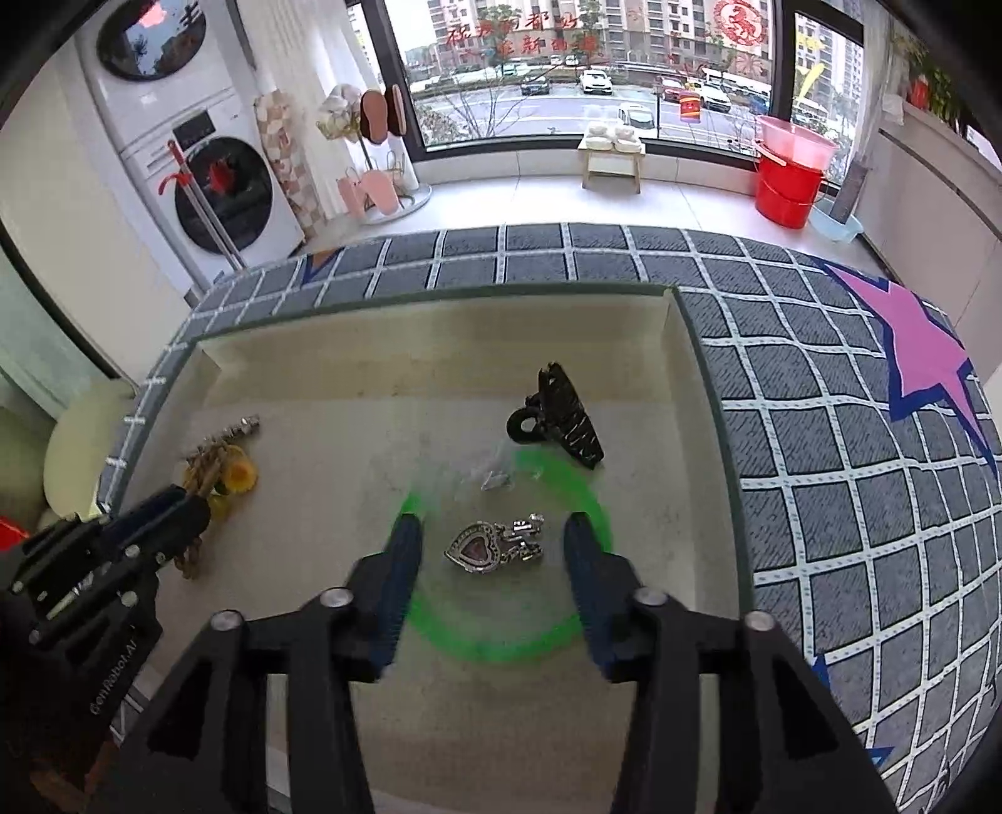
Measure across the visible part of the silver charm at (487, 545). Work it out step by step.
Actual size: about 3.0 cm
Opposite edges: (444, 552), (530, 540)
Apparent size = sqrt((530 - 444)^2 + (552 - 540)^2) = 87 px
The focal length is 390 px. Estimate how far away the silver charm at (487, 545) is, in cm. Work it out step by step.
Distance = focal length * actual size / apparent size = 390 * 3.0 / 87 = 13.4 cm
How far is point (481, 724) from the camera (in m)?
0.100
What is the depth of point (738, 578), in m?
0.087
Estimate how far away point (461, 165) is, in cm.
151.3
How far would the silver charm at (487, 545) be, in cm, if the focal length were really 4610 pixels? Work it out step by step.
Distance = focal length * actual size / apparent size = 4610 * 3.0 / 87 = 159.0 cm
